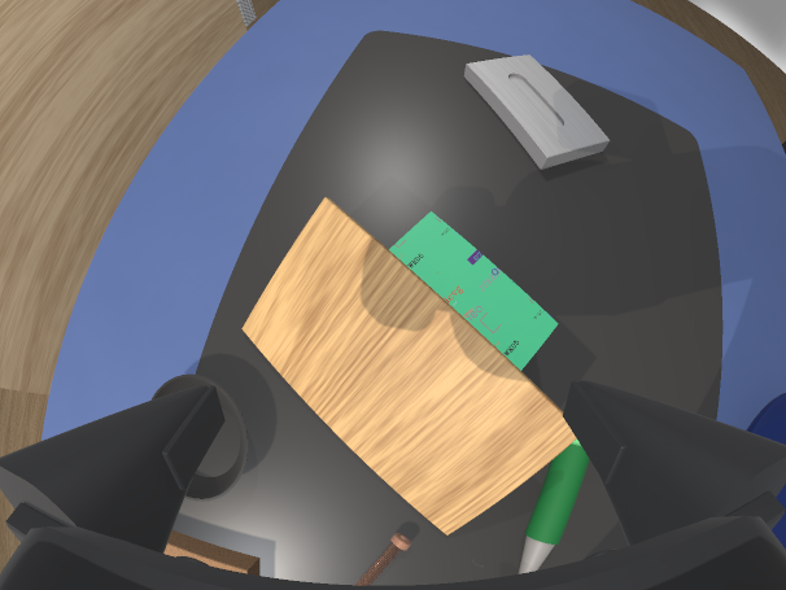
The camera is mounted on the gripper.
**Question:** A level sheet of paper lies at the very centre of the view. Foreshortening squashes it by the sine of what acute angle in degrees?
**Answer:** 72°

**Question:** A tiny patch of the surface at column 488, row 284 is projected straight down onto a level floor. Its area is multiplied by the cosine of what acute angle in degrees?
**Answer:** 0°

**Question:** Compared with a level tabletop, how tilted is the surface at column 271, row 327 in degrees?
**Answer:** 29°

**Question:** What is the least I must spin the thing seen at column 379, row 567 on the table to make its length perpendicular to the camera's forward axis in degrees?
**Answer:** 54°

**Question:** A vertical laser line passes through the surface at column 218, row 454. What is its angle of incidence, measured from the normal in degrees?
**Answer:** 0°

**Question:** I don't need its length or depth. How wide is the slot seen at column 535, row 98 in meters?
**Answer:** 0.014 m

